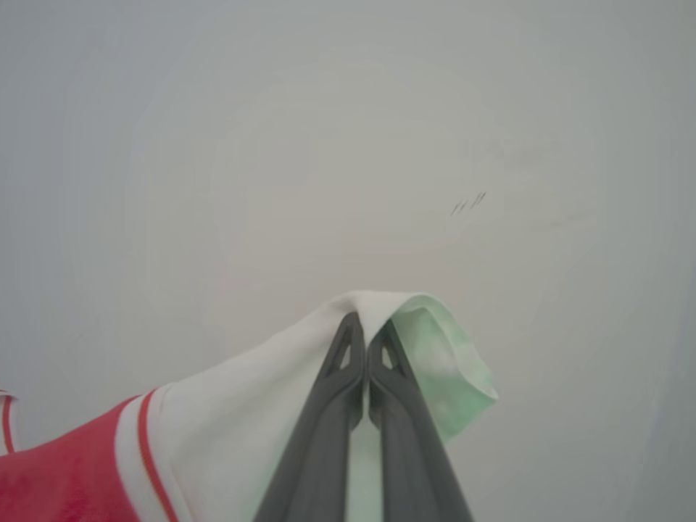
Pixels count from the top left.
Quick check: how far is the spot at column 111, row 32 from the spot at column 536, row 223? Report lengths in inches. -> 19.3 inches
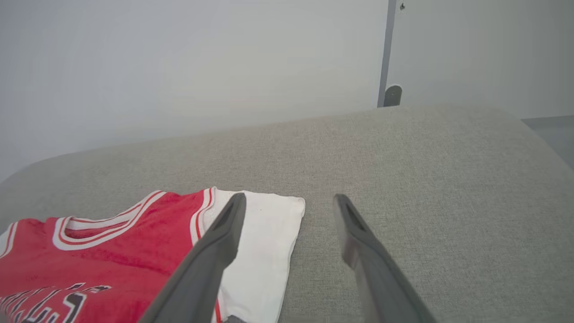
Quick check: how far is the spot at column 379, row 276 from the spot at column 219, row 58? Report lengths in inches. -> 20.6 inches
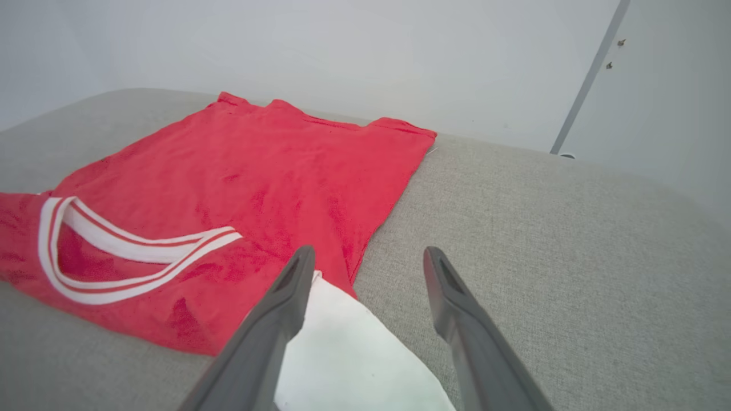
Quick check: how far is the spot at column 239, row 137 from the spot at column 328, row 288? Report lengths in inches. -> 11.0 inches
